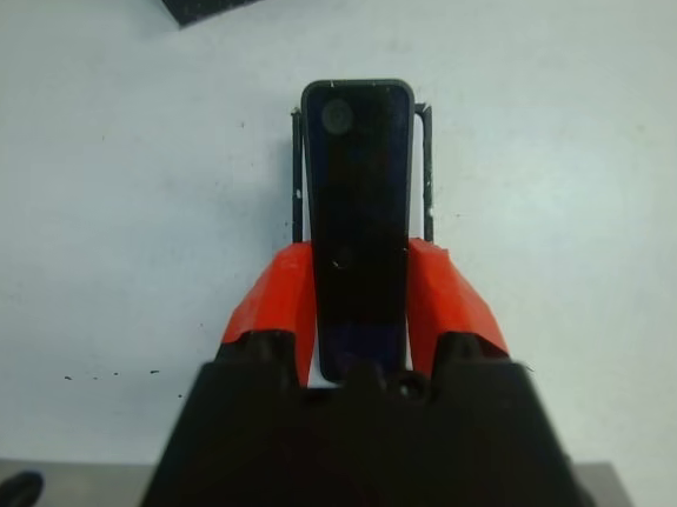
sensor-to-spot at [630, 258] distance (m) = 0.131
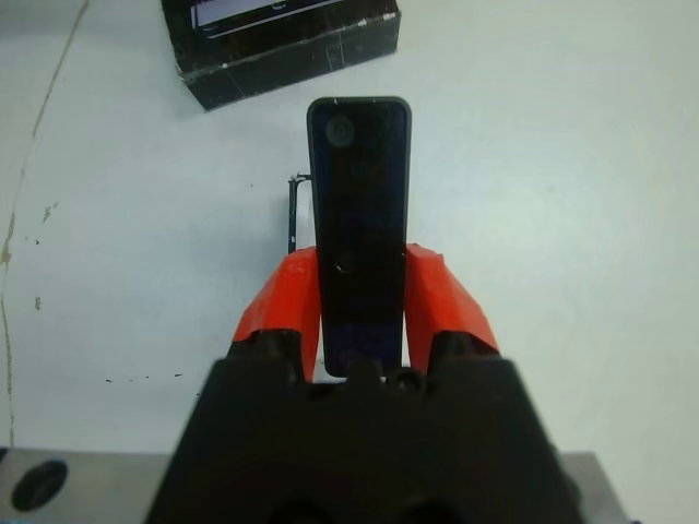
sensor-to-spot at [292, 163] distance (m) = 0.173
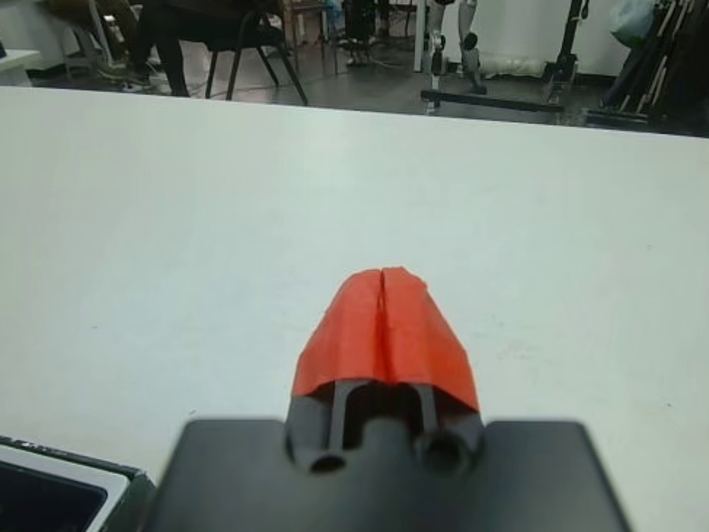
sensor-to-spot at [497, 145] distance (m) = 0.501
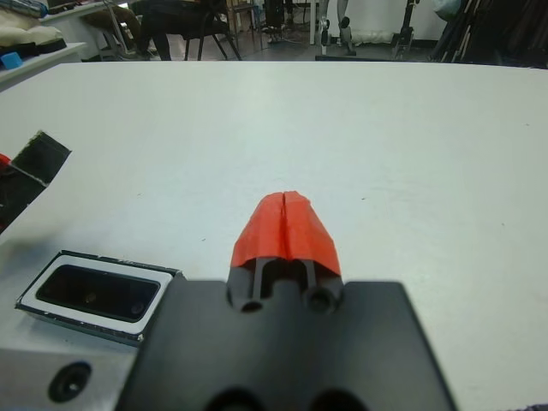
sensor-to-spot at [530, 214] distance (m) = 0.212
